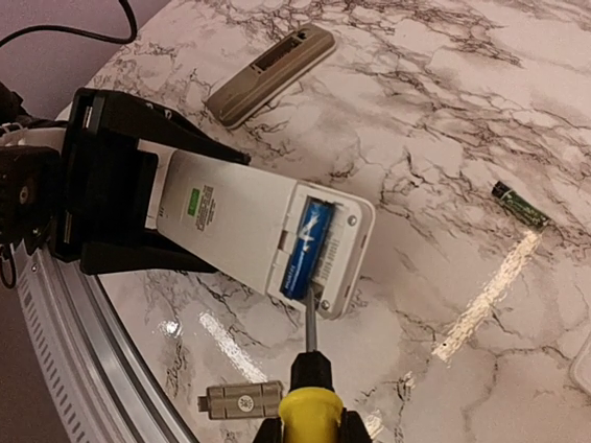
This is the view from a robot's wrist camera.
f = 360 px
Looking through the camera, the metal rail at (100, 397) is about 26.4 centimeters away.
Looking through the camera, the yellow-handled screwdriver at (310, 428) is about 8.3 centimeters away.
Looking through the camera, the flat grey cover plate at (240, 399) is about 22.2 centimeters away.
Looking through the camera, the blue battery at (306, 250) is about 15.2 centimeters away.
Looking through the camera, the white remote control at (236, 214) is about 17.2 centimeters away.
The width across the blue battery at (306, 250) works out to 1.1 centimeters.
